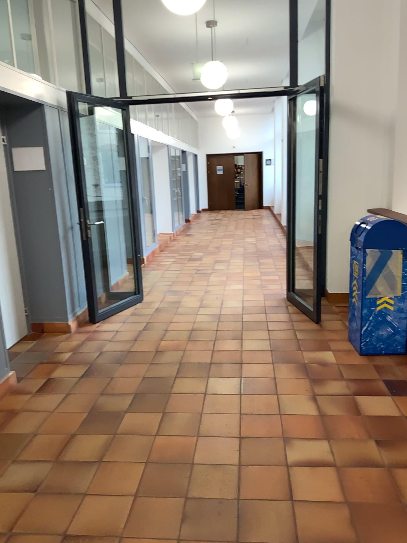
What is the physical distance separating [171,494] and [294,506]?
1.89ft

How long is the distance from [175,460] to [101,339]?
6.57ft

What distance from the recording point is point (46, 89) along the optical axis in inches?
158

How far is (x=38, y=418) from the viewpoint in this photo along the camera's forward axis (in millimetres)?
2859

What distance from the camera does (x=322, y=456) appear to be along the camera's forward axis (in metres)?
2.39

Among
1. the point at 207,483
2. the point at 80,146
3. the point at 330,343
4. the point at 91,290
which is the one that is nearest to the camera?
the point at 207,483

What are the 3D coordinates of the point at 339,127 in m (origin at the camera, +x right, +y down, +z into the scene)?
(1.48, -1.50, 4.88)

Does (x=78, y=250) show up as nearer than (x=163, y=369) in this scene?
No

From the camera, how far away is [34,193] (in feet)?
13.8

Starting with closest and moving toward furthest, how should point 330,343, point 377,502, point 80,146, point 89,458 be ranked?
point 377,502
point 89,458
point 330,343
point 80,146

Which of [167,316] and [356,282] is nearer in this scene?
[356,282]

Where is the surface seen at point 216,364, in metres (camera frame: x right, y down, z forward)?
(0.11, 0.79, 3.57)

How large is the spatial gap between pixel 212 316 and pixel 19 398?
214 cm

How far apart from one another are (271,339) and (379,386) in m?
1.11

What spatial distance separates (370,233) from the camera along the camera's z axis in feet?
11.1

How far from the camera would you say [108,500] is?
2.12 metres

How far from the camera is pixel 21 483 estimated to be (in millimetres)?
2260

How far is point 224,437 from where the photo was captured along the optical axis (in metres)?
2.60

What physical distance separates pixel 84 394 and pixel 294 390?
146 centimetres

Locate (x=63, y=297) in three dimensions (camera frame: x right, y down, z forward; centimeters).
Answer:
(-136, 31, 442)

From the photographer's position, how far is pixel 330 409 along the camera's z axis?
284 cm

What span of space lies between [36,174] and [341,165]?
316cm
